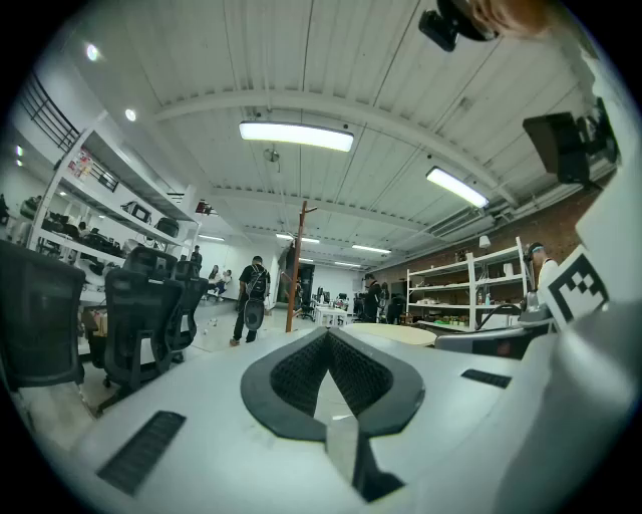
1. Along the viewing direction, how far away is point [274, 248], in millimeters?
Somewhere near 5036 mm.
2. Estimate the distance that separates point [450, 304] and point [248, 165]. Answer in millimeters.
That's roughly 4793 mm.
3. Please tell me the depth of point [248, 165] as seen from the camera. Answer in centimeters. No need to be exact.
The depth is 205 cm.
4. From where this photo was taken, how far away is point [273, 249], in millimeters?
About 5020 mm.
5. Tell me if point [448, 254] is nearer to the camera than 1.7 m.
No.
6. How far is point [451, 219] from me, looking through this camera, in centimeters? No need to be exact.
Depth: 245 cm.
